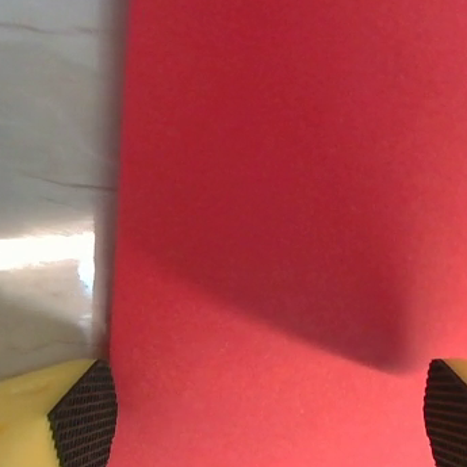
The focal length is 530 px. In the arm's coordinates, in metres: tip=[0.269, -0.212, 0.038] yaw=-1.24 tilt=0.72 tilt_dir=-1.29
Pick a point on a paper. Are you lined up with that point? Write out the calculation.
Paper: at (381, 130)
Where the gripper would land, going straight down: (232, 353)
Error right in the image ~ 0.031 m
Error up in the image ~ 0.038 m
Image right, in the arm's axes = (cos(yaw), sin(yaw)) = (cos(-1.24), sin(-1.24)) = (0.325, -0.946)
Image up, in the arm's axes = (-sin(yaw), cos(yaw)) = (0.946, 0.325)
Move = error right * image right + error up * image up = 0.031 * (0.325, -0.946) + 0.038 * (0.946, 0.325) = (0.046, -0.017) m
Goal = tip + move = (0.269, -0.212) + (0.046, -0.017) = (0.315, -0.229) m
Length of the move = sqrt(0.046**2 + (-0.017)**2) = 0.049 m
Lined up (within 0.02 m)? 0.049 >= 0.02, so no
